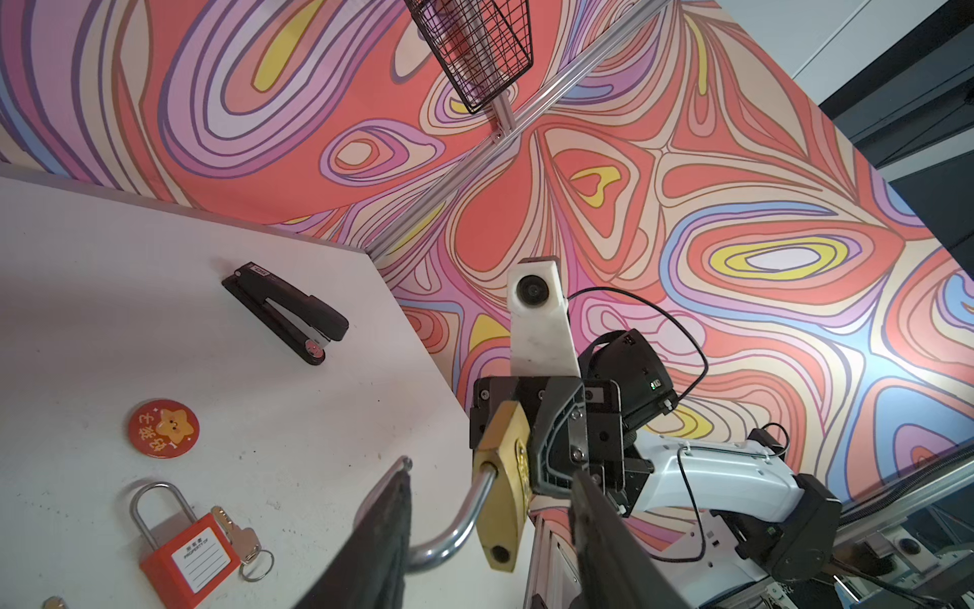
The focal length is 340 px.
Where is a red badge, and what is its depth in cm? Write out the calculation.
Position in the image: (164, 426)
Edges: (163, 399), (163, 458)
Apparent size = 458 - 399 = 59 px
True size ~ 4.7 cm
Distance from the camera = focal length * true size / apparent size = 340 * 4.7 / 59 = 27.1 cm
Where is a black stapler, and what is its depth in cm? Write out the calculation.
Position in the image: (272, 299)
Edges: (267, 326), (299, 290)
Apparent size = sqrt((299 - 267)**2 + (326 - 290)**2) = 48 px
True size ~ 6.2 cm
Distance from the camera = focal length * true size / apparent size = 340 * 6.2 / 48 = 43.9 cm
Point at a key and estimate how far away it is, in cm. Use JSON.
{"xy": [245, 542], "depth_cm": 29.2}
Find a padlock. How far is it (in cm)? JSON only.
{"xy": [184, 567], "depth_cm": 23.9}
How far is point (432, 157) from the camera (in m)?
0.756
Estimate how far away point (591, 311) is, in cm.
77.7
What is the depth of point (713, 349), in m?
0.718
